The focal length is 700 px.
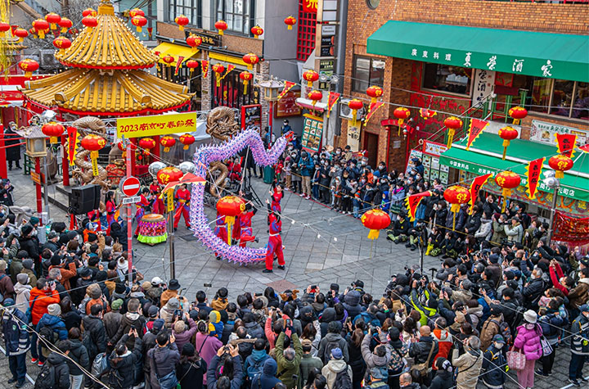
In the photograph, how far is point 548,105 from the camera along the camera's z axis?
67.8 feet

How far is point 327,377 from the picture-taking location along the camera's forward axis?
1032cm

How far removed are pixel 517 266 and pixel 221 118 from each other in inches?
474

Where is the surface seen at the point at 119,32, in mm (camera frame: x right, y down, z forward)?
(-5798, -5377, 23359)

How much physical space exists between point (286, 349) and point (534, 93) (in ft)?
46.0

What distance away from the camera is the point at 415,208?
16297mm

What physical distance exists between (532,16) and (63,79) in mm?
15130

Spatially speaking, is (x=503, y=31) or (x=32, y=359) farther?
(x=503, y=31)

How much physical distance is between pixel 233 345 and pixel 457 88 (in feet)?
51.3

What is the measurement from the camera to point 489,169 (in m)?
20.2

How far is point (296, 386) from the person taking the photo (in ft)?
35.2

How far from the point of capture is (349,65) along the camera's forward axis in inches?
1035

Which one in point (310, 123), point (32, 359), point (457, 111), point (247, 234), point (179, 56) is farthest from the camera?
point (179, 56)

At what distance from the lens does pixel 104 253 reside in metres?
15.0

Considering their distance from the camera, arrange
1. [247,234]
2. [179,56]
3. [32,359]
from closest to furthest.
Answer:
[32,359], [247,234], [179,56]

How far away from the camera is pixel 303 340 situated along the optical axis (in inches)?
426

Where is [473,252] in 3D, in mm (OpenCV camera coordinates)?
(4624, 1502, 18203)

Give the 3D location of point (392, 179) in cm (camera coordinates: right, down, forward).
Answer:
(307, -46, 2208)

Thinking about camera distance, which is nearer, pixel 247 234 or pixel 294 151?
pixel 247 234

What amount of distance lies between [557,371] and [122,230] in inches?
428

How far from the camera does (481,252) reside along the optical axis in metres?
16.4

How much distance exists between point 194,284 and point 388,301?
6.23m

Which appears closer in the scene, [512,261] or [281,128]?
[512,261]
